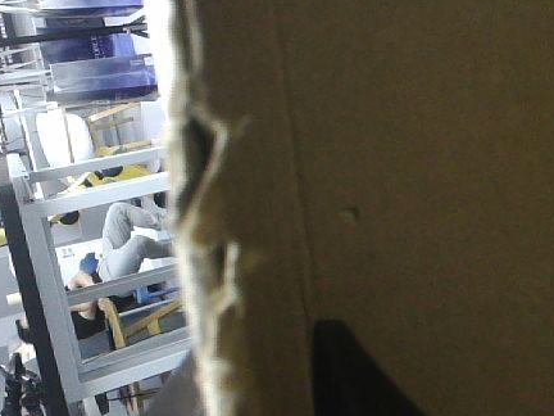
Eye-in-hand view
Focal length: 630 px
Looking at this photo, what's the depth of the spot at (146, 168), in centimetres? It's roughly 311cm from the lens.
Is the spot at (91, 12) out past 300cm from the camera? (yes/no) no
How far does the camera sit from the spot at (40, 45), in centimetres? 209cm or so.
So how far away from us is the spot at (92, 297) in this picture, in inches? Its depth is about 123in.
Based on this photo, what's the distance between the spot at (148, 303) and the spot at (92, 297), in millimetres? That's roughly 555mm.
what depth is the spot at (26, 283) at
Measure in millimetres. About 1622mm from the camera.
